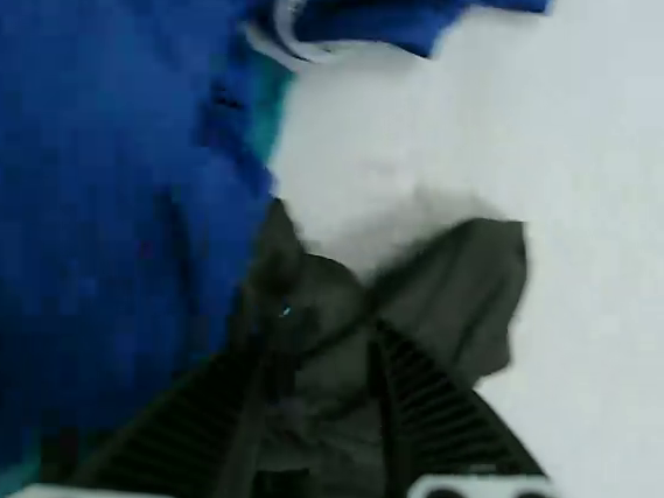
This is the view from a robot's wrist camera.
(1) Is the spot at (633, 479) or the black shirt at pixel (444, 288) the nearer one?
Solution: black shirt at pixel (444, 288)
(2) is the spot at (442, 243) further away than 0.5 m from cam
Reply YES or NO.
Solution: NO.
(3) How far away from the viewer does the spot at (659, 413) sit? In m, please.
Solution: 0.217
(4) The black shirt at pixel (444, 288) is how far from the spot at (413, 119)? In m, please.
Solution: 0.067
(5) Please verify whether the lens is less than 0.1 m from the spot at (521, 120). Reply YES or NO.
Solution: NO.
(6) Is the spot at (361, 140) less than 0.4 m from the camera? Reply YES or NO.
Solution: YES.
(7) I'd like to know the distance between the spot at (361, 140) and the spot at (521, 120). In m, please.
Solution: 0.061
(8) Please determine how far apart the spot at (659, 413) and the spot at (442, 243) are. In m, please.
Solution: 0.118
